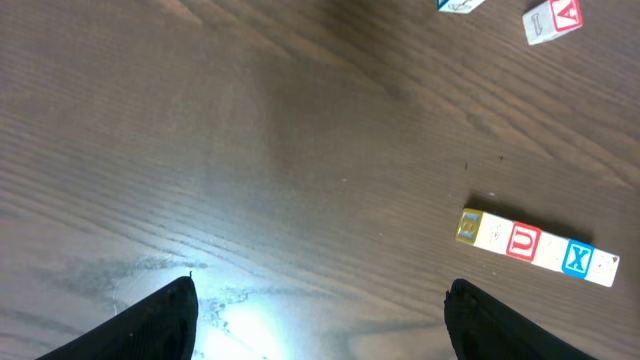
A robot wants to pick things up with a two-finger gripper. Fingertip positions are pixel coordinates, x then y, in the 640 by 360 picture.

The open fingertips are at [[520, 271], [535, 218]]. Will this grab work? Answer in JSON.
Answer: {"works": true}

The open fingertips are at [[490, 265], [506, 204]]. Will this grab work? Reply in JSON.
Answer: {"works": true}

